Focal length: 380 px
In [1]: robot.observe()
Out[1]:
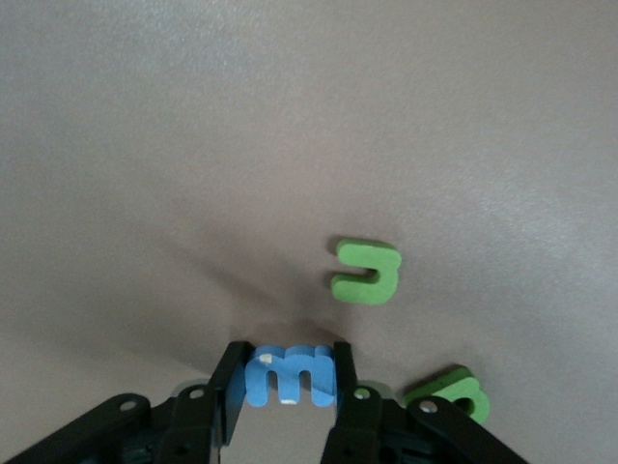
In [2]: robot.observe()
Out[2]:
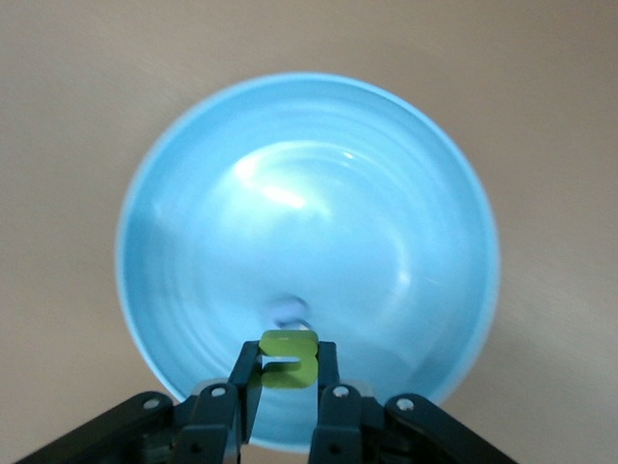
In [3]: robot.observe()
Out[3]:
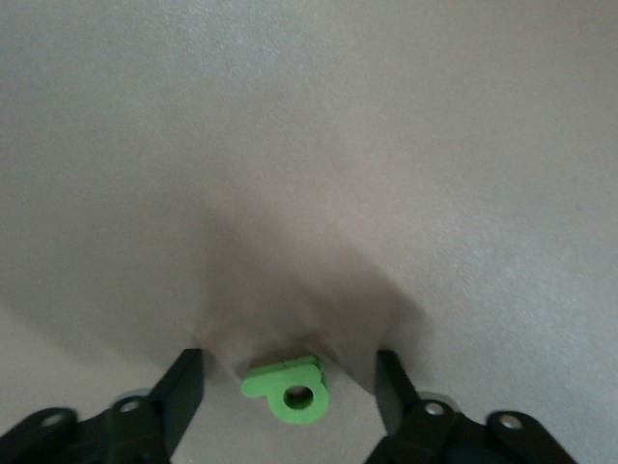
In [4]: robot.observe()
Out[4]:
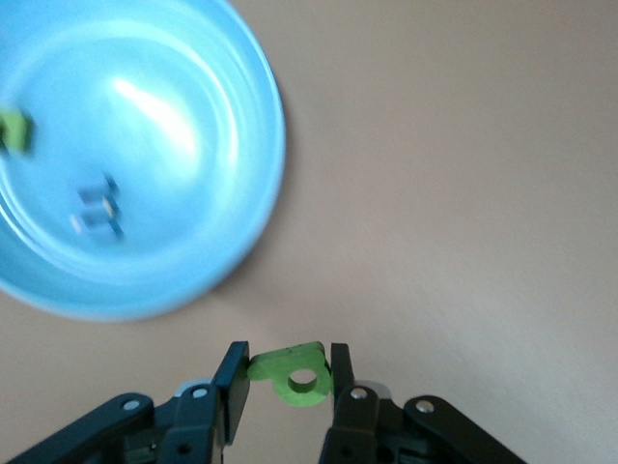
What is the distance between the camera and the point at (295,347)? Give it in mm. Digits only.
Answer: 164
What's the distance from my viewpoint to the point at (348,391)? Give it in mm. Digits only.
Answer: 118
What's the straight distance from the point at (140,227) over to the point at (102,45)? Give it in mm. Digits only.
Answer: 110
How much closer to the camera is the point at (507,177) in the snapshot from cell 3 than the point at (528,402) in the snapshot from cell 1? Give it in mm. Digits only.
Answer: 31
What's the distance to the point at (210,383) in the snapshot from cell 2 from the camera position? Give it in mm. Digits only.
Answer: 125
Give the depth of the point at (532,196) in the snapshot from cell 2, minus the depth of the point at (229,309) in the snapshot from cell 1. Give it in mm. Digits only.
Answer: 63
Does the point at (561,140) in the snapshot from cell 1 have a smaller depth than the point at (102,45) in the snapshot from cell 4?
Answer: yes
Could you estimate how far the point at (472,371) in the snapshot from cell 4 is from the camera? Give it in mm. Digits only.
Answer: 243
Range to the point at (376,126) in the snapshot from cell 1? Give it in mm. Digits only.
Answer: 136
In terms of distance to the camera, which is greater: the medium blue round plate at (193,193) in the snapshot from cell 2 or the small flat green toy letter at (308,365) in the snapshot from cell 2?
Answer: medium blue round plate
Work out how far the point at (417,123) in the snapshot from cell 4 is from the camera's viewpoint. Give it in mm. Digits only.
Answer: 235
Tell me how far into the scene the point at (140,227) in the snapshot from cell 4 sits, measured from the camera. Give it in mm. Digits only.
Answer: 226
